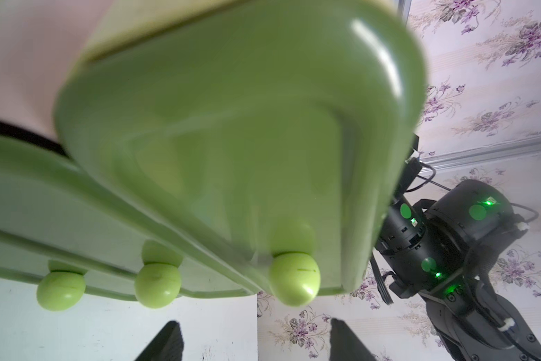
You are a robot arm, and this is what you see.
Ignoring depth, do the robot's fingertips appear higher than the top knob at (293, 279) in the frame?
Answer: No.
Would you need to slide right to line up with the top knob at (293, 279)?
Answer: Yes.
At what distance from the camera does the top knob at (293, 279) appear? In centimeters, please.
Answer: 9.7 centimeters.
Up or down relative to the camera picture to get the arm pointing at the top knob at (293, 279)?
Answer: Up.
